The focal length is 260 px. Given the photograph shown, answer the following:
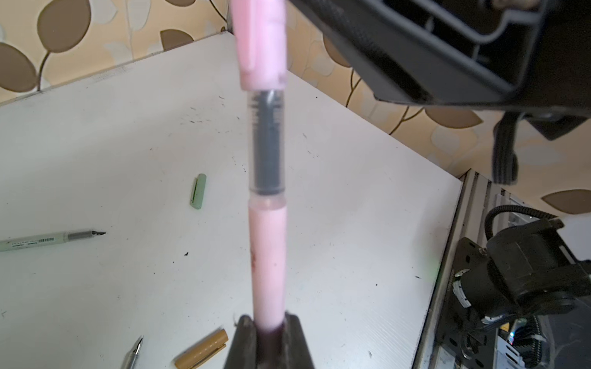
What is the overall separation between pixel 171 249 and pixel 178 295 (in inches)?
2.25

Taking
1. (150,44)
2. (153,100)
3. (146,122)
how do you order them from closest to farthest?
(146,122) < (153,100) < (150,44)

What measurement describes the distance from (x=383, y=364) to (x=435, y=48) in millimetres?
353

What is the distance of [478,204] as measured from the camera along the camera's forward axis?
55.9 cm

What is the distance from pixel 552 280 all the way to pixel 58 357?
0.522m

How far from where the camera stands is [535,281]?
1.054 ft

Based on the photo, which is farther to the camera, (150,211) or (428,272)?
(428,272)

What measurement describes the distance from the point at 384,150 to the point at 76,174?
563 mm

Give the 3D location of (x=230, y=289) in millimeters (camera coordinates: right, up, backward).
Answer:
(-84, -124, -321)

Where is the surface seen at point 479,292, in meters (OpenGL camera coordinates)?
(0.245, -0.136, -0.376)

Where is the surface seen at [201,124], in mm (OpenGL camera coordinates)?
(-181, 106, -476)

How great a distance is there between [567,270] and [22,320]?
0.577m

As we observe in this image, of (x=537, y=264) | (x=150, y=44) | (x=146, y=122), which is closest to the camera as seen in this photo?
(x=537, y=264)

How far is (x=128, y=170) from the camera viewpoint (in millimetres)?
374

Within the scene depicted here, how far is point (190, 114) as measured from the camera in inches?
19.05

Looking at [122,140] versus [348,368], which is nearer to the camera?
[348,368]

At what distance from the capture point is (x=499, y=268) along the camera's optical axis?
13.93 inches

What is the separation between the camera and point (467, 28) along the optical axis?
7.5 centimetres

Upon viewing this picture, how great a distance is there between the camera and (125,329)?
263mm

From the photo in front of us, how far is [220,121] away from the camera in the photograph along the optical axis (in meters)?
0.496

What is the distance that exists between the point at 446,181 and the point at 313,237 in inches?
13.63

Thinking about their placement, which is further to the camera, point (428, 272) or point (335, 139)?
point (335, 139)

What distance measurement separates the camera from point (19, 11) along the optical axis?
35.7 cm
